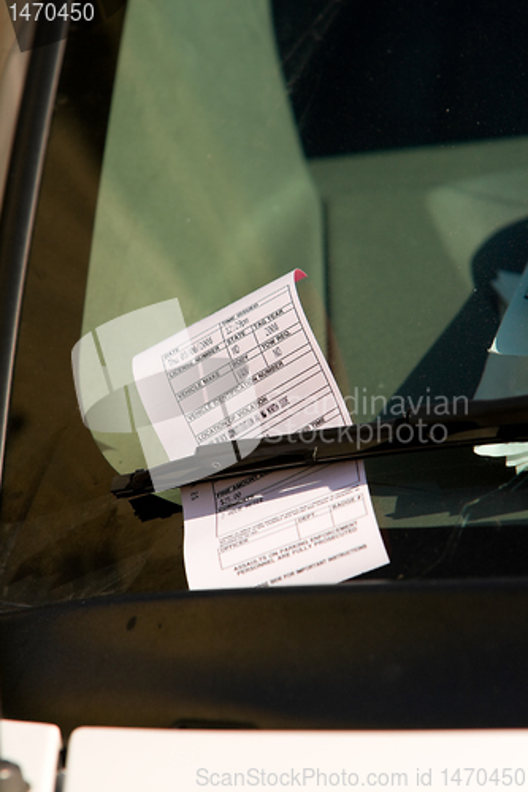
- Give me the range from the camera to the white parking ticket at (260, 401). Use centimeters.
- That's 54.4cm.
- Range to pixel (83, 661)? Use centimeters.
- Pixel (83, 661) sits about 47.6cm away.
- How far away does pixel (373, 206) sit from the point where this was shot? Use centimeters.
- 66.9cm.
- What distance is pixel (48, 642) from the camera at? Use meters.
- About 0.485m.
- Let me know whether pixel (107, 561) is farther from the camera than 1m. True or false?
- false
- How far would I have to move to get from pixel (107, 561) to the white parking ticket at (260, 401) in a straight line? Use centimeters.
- Roughly 13.1cm in a straight line.
